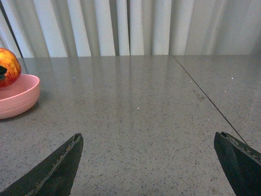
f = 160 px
Q: how far are the fingertips from the bowl at <18, 100>?
11.3 in

How far does the hand have to reach forward to get level with the apple at <9, 67>?
9.0 in

Does reaching the apple at <9, 67> mean moving the hand left or right?
left

